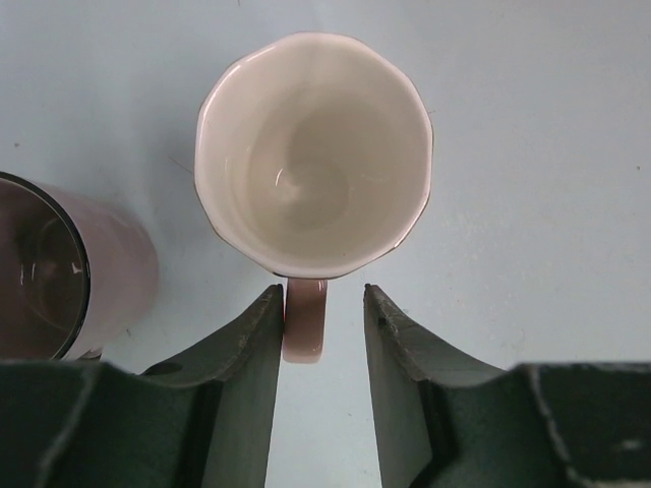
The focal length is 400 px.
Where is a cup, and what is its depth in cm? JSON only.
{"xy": [315, 137], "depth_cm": 20.1}
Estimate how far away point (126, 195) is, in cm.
23.9
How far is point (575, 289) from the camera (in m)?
0.26
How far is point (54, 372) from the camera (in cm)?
3.4
